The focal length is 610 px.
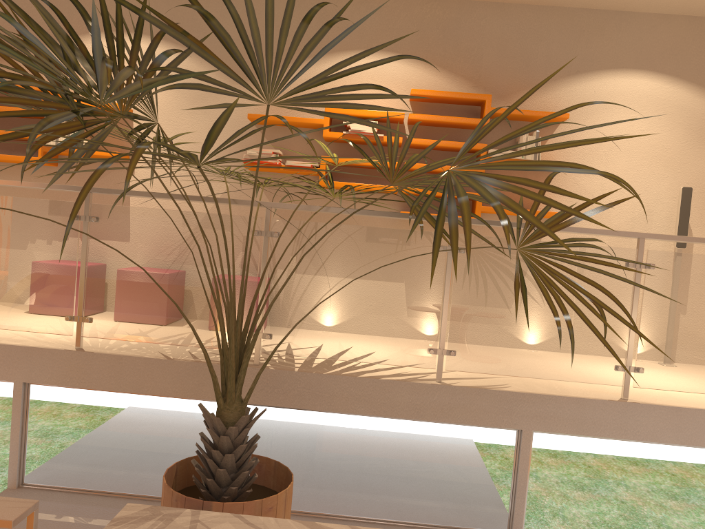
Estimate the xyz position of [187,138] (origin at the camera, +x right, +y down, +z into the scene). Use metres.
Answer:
(-1.28, -0.97, 4.73)

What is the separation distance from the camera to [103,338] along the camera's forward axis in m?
3.36

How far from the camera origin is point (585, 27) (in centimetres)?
458

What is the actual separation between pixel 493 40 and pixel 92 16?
3.60 meters

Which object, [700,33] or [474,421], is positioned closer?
[474,421]

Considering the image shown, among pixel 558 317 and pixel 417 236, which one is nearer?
pixel 558 317

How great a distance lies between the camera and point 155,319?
11.0 feet

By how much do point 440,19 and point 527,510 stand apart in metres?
3.46

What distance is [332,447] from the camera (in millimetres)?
3342

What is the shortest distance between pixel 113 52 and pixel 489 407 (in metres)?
2.45

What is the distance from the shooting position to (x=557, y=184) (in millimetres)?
4635

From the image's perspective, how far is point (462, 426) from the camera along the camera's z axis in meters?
3.31

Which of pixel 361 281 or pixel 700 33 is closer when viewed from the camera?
pixel 361 281

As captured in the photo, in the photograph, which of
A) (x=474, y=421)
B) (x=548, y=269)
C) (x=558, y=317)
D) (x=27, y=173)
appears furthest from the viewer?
(x=27, y=173)

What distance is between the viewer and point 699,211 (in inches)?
181

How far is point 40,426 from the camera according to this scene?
3405 mm

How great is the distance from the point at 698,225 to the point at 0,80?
458 cm

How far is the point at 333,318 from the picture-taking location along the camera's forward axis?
3305 mm

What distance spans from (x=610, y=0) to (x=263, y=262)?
3194 mm

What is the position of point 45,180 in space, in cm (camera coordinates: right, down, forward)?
(-241, -66, 479)

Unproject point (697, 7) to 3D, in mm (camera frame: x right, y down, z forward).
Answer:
(2482, -1849, 4390)

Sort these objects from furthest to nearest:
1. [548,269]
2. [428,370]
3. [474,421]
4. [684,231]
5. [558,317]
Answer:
[684,231]
[428,370]
[474,421]
[548,269]
[558,317]

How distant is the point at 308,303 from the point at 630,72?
3.12 m
